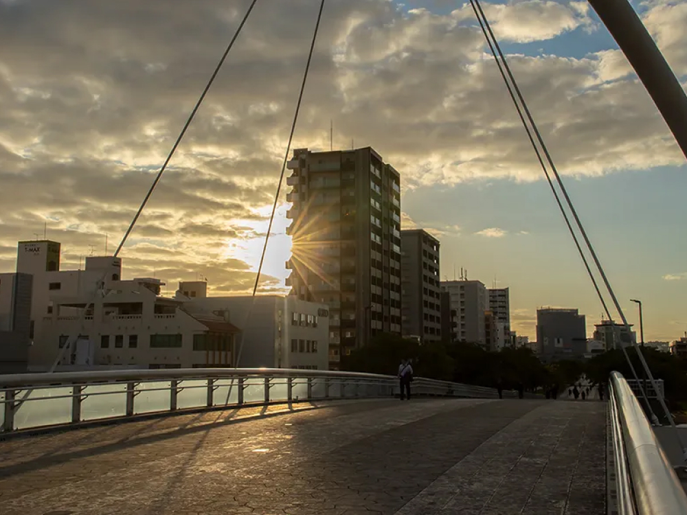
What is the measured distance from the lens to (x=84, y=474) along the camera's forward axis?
7.60 meters

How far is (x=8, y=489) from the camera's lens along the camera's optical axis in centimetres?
681

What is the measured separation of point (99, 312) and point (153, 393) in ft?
206

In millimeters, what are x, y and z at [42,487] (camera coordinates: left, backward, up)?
(2883, -6904, -2206)

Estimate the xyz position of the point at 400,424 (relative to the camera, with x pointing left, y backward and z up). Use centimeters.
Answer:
(-106, -1342, -309)

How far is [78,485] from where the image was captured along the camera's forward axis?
23.0ft

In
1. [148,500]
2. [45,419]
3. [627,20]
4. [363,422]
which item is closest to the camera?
[627,20]

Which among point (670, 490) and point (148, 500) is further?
point (148, 500)

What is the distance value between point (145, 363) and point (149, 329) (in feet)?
10.9

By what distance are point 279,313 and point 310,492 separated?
71338 millimetres

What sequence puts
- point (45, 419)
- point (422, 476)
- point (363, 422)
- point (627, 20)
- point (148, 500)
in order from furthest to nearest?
1. point (363, 422)
2. point (45, 419)
3. point (422, 476)
4. point (148, 500)
5. point (627, 20)

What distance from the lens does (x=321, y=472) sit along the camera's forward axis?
7.82 meters

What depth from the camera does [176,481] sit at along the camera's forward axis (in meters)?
7.20

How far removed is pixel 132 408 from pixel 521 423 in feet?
24.0

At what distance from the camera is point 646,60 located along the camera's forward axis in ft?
15.4

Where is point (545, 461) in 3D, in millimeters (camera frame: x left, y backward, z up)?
(-2393, -8555, -2418)

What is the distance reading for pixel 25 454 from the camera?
897 centimetres

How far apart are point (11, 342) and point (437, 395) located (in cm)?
3526

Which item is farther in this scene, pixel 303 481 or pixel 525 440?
pixel 525 440

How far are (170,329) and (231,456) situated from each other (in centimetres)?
6339

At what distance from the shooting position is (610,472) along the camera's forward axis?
7799 mm

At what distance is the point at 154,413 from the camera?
14167 mm
